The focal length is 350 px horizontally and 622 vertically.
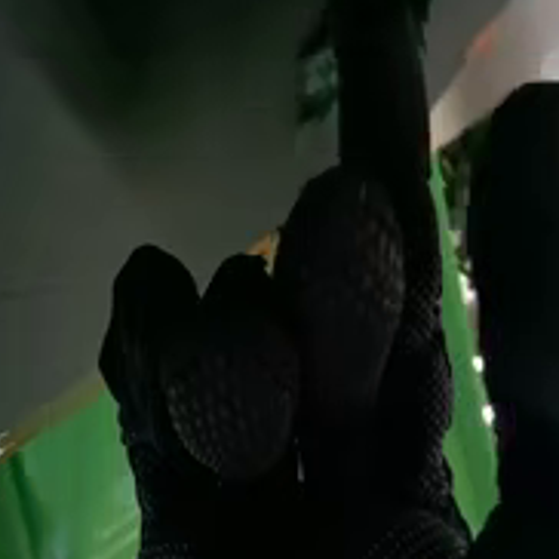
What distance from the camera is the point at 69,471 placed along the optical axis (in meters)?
1.252

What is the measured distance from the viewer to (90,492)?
4.107 ft

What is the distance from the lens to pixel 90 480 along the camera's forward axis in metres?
1.255

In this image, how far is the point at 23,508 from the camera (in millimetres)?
1234

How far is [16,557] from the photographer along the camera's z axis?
48.05 inches

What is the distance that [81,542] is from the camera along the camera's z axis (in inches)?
48.79

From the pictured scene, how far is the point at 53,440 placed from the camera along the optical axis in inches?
49.37
